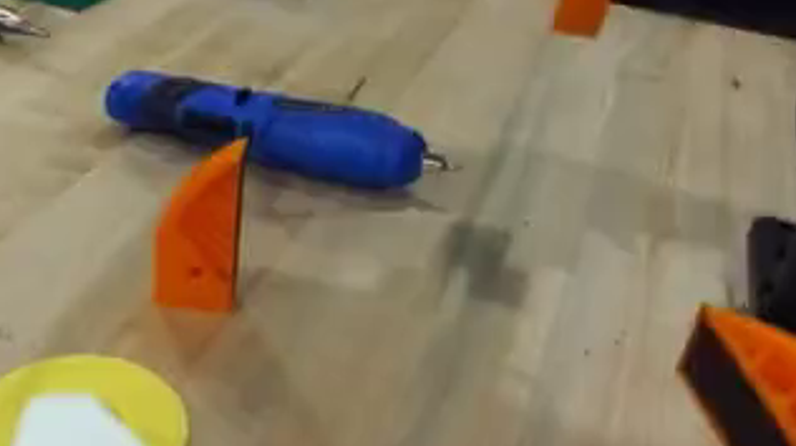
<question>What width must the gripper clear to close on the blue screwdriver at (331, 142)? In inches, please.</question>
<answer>1.7 inches</answer>
